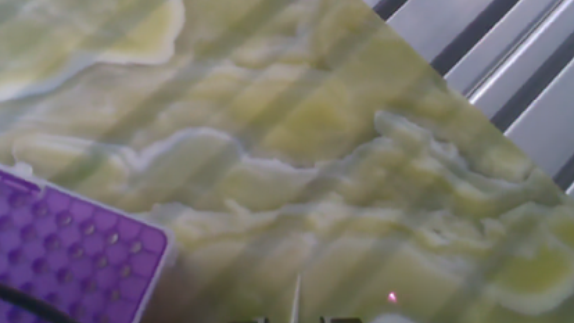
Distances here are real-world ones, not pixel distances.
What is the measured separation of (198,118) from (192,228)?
5.0 cm

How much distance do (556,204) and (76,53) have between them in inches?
9.21

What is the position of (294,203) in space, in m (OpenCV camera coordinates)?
(0.003, 0.019, 0.282)

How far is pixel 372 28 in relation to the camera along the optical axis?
1.006ft

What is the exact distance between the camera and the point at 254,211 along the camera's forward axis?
0.279 m

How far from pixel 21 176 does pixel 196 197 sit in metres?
0.074

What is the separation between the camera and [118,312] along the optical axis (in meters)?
0.221

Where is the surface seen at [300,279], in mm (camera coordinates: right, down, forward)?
(6, 51, 274)

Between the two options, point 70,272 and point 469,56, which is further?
point 469,56

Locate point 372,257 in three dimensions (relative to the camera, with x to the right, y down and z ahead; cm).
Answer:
(3.8, 4.3, 27.9)

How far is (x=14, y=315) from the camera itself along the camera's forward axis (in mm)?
218

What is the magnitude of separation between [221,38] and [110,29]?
5.1cm

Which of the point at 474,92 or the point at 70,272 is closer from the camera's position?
the point at 70,272

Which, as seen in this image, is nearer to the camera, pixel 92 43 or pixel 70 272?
pixel 70 272

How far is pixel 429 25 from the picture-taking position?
1.023ft

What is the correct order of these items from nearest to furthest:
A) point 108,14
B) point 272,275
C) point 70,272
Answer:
point 70,272
point 272,275
point 108,14

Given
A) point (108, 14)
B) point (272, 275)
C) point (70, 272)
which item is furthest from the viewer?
point (108, 14)

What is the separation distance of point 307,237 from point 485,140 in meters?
0.099

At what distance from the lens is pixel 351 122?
294 millimetres

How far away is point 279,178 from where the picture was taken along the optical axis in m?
0.284

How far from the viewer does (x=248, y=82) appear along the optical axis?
11.56 inches

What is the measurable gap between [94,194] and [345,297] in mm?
118

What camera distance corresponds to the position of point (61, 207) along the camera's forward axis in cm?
22.9
